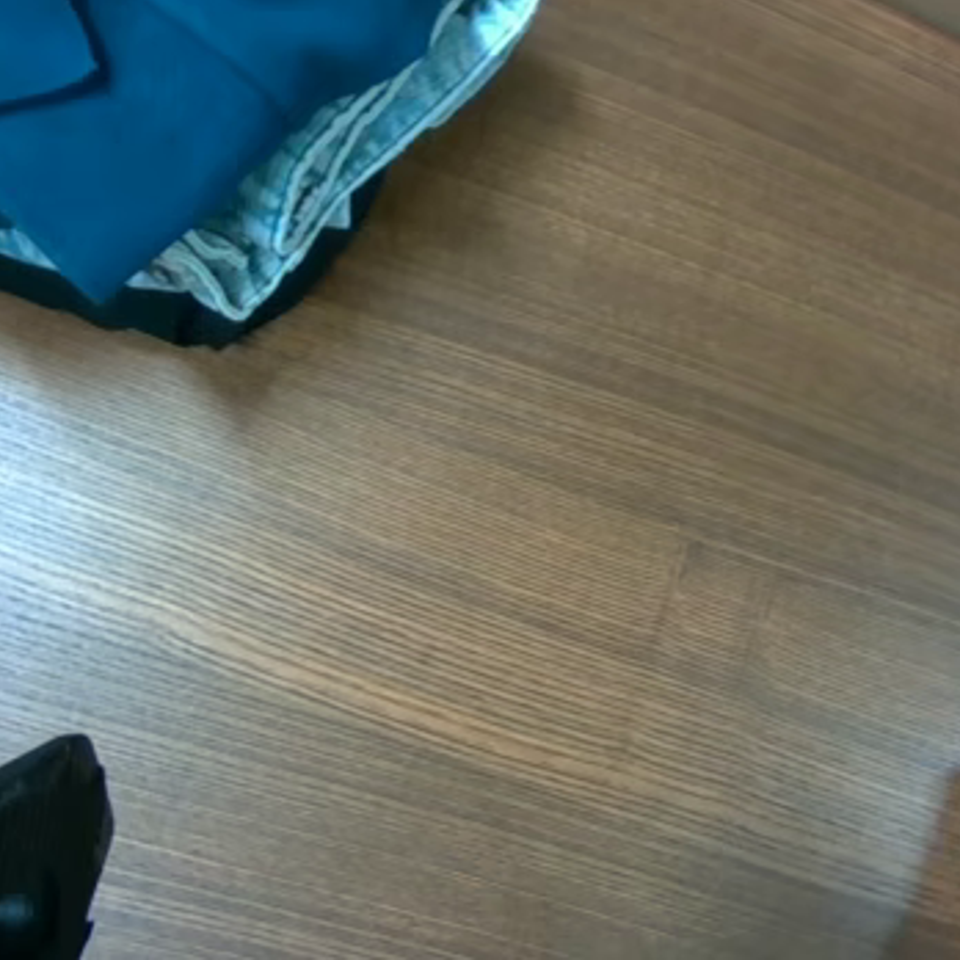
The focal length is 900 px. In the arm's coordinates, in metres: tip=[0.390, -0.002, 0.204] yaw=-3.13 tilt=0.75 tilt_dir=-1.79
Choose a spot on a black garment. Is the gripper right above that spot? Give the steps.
Black garment: pixel (164, 313)
Spot straight below the gripper: (407, 735)
Offset right in the picture ≈ -0.086 m
Offset up in the picture ≈ 0.131 m
Picture right, in the arm's axes = (cos(yaw), sin(yaw)) = (cos(-3.13), sin(-3.13)) = (-1.000, -0.012)
Picture up, in the arm's axes = (-sin(yaw), cos(yaw)) = (0.012, -1.000)
Move = offset right · picture right + offset up · picture up = -0.086 · (-1.000, -0.012) + 0.131 · (0.012, -1.000) = (0.088, -0.130) m
Target = tip + move = (0.390, -0.002) + (0.088, -0.130) = (0.478, -0.132) m
Distance to move = √(0.088² + (-0.130)²) = 0.157 m
Lined up (within 0.02 m)? 0.157 ≥ 0.02, so no
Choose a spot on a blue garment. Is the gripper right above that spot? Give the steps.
Blue garment: pixel (84, 86)
Spot straight below the gripper: (407, 735)
Offset right in the picture ≈ -0.096 m
Offset up in the picture ≈ 0.160 m
Picture right, in the arm's axes = (cos(yaw), sin(yaw)) = (cos(-3.13), sin(-3.13)) = (-1.000, -0.012)
Picture up, in the arm's axes = (-sin(yaw), cos(yaw)) = (0.012, -1.000)
Move = offset right · picture right + offset up · picture up = -0.096 · (-1.000, -0.012) + 0.160 · (0.012, -1.000) = (0.098, -0.159) m
Target = tip + move = (0.390, -0.002) + (0.098, -0.159) = (0.488, -0.161) m
Distance to move = √(0.098² + (-0.159)²) = 0.187 m
Lined up (within 0.02 m)? 0.187 ≥ 0.02, so no
